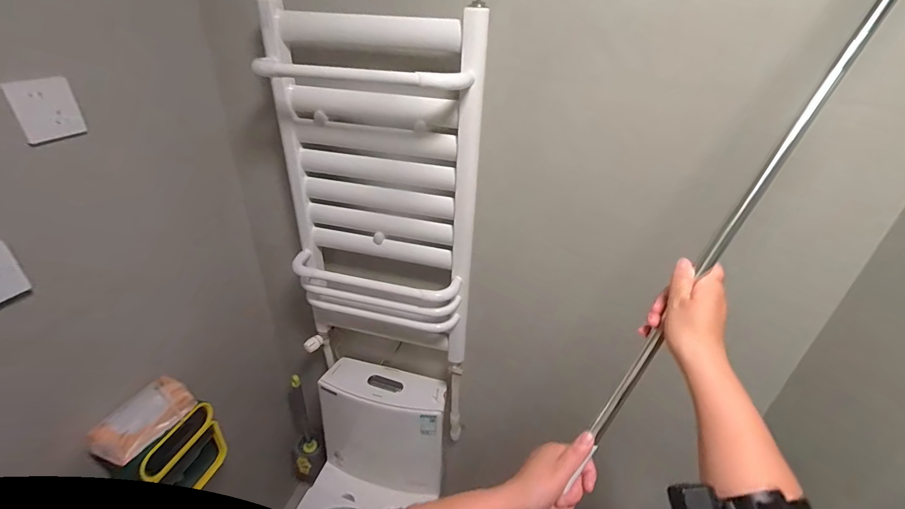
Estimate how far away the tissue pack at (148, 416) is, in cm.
80.6
